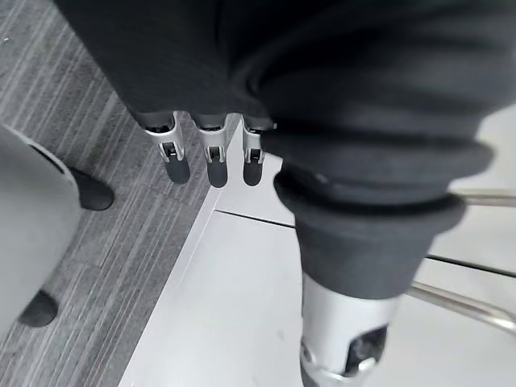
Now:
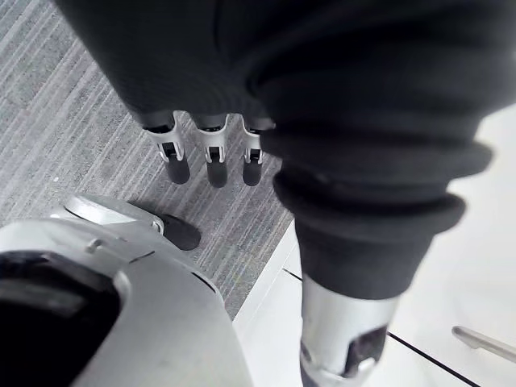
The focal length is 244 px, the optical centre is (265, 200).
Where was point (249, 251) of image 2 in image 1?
[178, 199]
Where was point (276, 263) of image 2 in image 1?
[209, 206]
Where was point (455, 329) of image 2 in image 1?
hidden
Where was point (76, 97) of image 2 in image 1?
out of view
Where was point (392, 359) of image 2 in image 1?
hidden
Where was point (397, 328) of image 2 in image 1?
hidden
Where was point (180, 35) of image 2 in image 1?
on the gripper
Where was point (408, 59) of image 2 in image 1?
on the gripper
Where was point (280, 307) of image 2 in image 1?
[214, 245]
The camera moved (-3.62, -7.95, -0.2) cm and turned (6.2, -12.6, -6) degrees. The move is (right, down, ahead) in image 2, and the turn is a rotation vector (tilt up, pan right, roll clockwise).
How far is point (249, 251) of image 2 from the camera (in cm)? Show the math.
In image 1: (178, 199)
Lens distortion: small
Corrected for the turn = (178, 199) rotated by (-6.2, 12.6, 6) degrees = (234, 219)
Disparity in y = 219 - 251 = -32 px
Pixels from centre = 219 - 200 = 19 px
Depth = (focal length × move down - pixels from centre × move ahead) / disparity = (244 × (-7.95) - 19 × (-0.2)) / (-32) = (-1939.8 - (-3.8)) / (-32) = -1936 / (-32) = 60.5 cm
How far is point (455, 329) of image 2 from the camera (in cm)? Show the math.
In image 1: hidden, so can't triangulate
Depth by eye ≈ 21.5 cm
